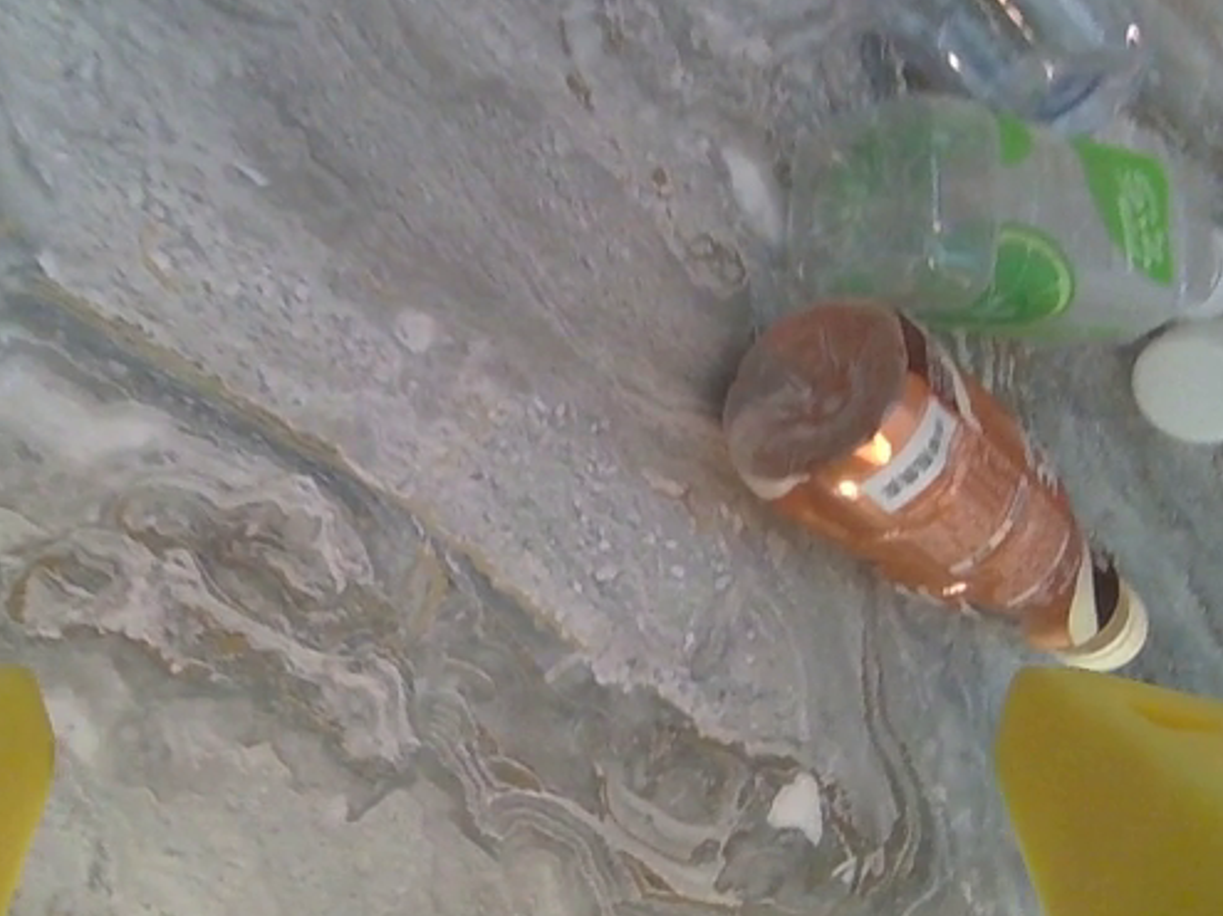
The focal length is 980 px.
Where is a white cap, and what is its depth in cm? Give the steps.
Pixel: (1214, 375)
Edge pixels: (1203, 323), (1221, 441)
Size in pixels = √((1221 - 1203)² + (441 - 323)²) = 119 px
Physical size ≈ 3.9 cm
Distance from the camera = focal length × physical size / size in pixels = 980 × 3.9 / 119 = 32.1 cm
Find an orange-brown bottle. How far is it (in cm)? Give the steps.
Pixel: (855, 424)
Edge pixels: (895, 581), (1000, 407)
Size in pixels = √((1000 - 895)² + (581 - 407)²) = 203 px
Physical size ≈ 5.1 cm
Distance from the camera = focal length × physical size / size in pixels = 980 × 5.1 / 203 = 24.6 cm
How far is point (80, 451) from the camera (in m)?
0.208
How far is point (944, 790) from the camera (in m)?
0.305
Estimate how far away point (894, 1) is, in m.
0.316
